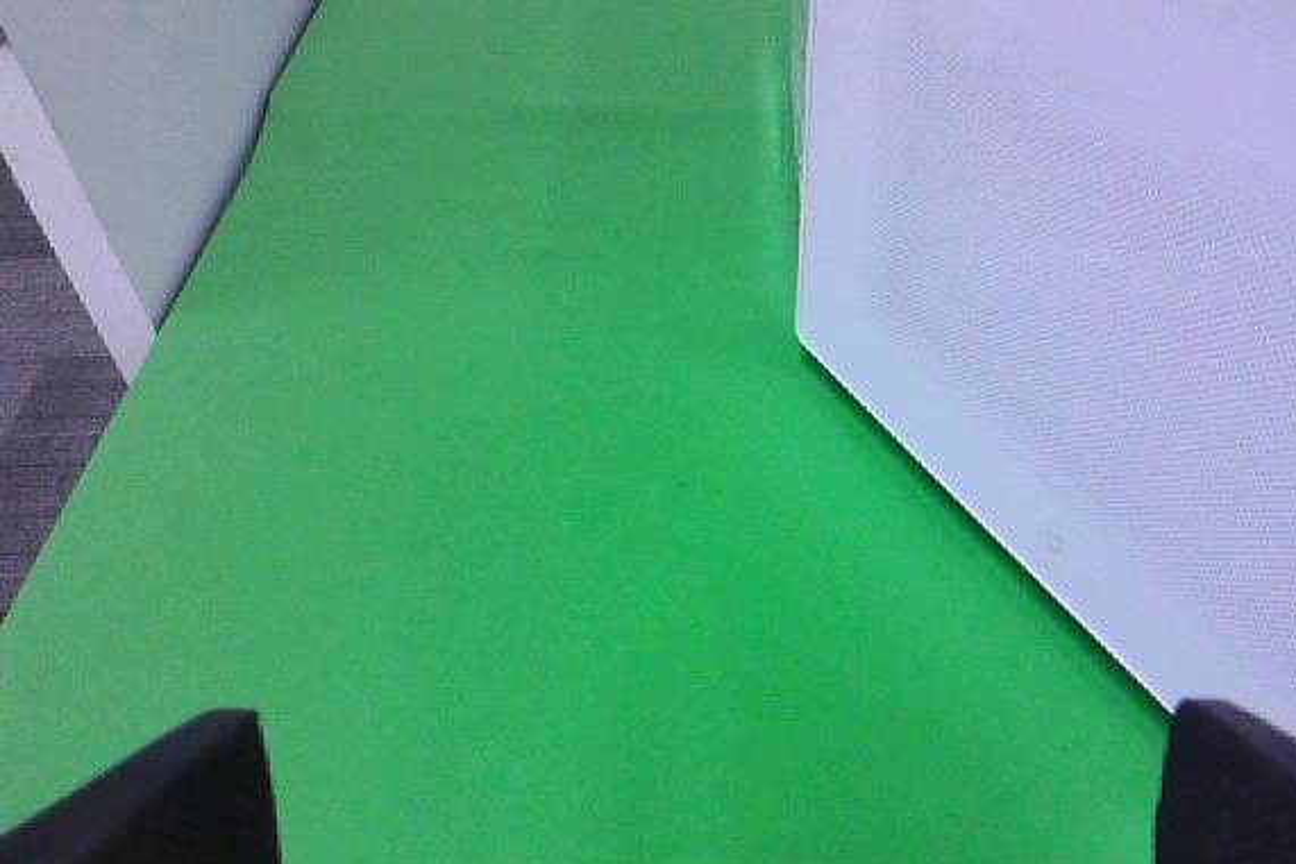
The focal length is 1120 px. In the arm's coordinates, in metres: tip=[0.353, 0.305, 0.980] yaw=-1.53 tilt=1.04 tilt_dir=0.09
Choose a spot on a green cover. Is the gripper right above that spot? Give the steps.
Green cover: at (697, 765)
Going straight down, the gripper lands: below the picture
Error right in the picture ≈ -0.022 m
Error up in the picture ≈ 0.128 m
Picture right, in the arm's axes = (cos(yaw), sin(yaw)) = (cos(-1.53), sin(-1.53)) = (0.041, -0.999)
Picture up, in the arm's axes = (-sin(yaw), cos(yaw)) = (0.999, 0.041)
Move = error right × picture right + error up × picture up = -0.022 × (0.041, -0.999) + 0.128 × (0.999, 0.041) = (0.127, 0.027) m
New position = tip + move = (0.353, 0.305) + (0.127, 0.027) = (0.480, 0.332) m
Distance to move = √(0.127² + 0.027²) = 0.130 m
Lined up (within 0.02 m)? 0.130 ≥ 0.02, so no
